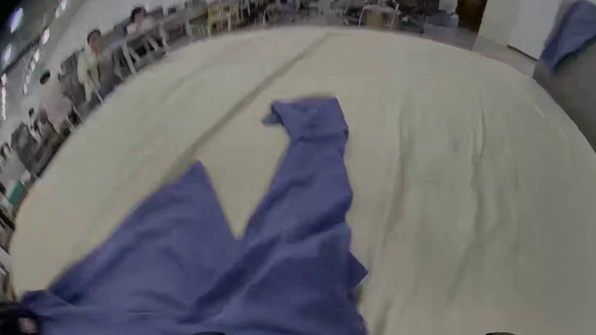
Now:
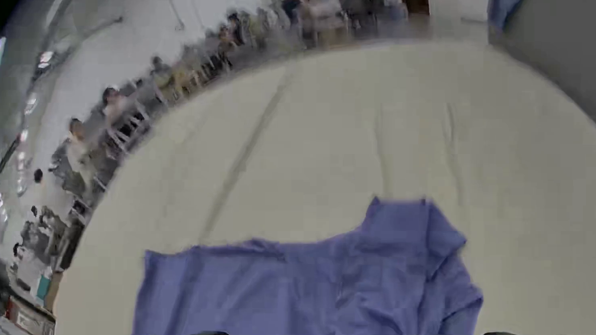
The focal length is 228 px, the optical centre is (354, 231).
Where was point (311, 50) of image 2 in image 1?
[352, 25]
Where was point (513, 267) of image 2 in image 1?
[515, 316]
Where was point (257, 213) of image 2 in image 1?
[238, 166]
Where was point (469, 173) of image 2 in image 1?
[492, 194]
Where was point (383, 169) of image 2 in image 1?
[399, 158]
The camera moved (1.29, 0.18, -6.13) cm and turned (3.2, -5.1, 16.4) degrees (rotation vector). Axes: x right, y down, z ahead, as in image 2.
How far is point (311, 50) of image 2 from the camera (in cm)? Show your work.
In image 1: (352, 25)
Lens distortion: too large to triangulate
Estimated depth ≈ 296.3 cm
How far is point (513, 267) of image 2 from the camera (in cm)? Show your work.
In image 1: (515, 316)
Lens distortion: too large to triangulate
Estimated depth ≈ 23.3 cm
